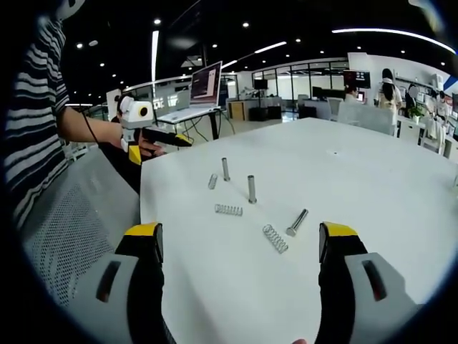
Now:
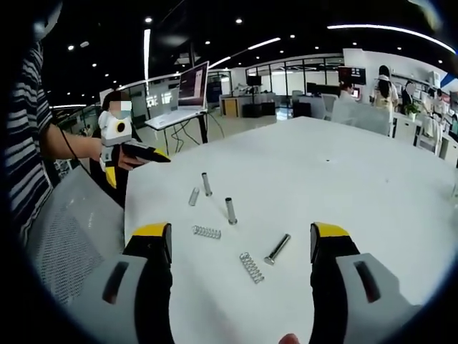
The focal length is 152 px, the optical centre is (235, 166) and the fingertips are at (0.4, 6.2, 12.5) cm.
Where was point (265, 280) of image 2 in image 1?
[288, 250]
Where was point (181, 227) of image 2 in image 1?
[202, 207]
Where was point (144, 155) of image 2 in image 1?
[165, 140]
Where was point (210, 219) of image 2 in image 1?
[230, 199]
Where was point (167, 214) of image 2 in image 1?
[186, 196]
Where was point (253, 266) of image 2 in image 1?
[277, 237]
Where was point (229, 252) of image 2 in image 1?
[251, 227]
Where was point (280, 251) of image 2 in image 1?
[300, 223]
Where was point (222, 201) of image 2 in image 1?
[241, 183]
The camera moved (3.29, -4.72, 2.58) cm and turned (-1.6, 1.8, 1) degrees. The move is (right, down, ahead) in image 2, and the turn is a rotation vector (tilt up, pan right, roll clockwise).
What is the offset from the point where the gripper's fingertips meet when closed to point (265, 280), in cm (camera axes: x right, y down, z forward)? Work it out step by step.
Same point in image 1: (288, 250)
Lens distortion: too large to triangulate
Depth by eye ≈ 16.7 cm
Right of the camera ≈ 4.2 cm
Down from the camera ≈ 16.2 cm
From the fingertips = (right, down, depth) − fingertips = (4.2, 16.2, 16.7) − (0.4, 6.2, 12.5) = (3.8, 10.0, 4.2) cm
Would the fingertips close on that exact spot? no
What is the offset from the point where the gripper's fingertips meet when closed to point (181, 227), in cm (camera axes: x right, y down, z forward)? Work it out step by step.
Same point in image 1: (202, 207)
Lens distortion: too large to triangulate
Depth by eye ≈ 28.1 cm
Right of the camera ≈ -11.2 cm
Down from the camera ≈ 12.6 cm
From the fingertips = (right, down, depth) − fingertips = (-11.2, 12.6, 28.1) − (0.4, 6.2, 12.5) = (-11.6, 6.4, 15.6) cm
Would the fingertips close on that exact spot? no
